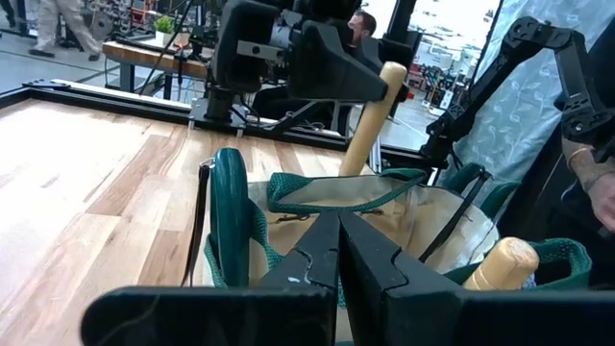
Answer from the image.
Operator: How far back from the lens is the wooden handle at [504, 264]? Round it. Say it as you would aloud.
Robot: thirteen centimetres
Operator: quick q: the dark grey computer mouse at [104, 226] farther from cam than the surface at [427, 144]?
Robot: no dark grey computer mouse in view
